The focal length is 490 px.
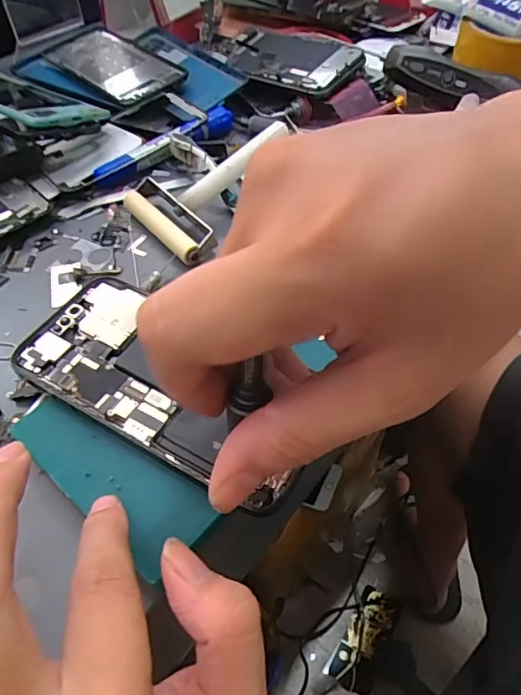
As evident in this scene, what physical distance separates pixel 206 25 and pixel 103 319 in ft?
1.401

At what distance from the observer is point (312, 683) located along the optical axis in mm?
784

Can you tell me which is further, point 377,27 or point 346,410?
point 377,27

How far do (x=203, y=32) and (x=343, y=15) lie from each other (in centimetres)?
15.1

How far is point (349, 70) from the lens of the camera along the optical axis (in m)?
0.424

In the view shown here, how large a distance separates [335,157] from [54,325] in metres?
0.205

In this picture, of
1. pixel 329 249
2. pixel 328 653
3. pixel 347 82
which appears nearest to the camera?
pixel 329 249

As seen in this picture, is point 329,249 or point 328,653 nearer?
point 329,249

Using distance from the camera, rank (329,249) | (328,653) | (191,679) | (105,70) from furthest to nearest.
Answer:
(328,653) → (105,70) → (191,679) → (329,249)

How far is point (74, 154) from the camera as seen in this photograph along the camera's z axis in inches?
15.88

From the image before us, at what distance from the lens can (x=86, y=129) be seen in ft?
1.317

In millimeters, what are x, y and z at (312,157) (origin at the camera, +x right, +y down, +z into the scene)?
(12, -44, 113)

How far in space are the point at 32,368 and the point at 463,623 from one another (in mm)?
855

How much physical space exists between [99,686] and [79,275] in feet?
0.815

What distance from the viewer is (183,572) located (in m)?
0.168

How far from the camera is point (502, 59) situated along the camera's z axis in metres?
0.461

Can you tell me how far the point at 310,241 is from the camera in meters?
0.107

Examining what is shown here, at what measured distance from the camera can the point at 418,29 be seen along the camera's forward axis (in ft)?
1.777

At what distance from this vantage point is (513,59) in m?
0.453

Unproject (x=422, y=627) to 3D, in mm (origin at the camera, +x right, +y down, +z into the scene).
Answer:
(270, 466, 820)

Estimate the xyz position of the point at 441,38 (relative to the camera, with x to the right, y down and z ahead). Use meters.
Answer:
(0.191, -0.327, 0.523)

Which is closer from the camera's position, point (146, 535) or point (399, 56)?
point (146, 535)

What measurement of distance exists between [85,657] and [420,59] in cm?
49.1
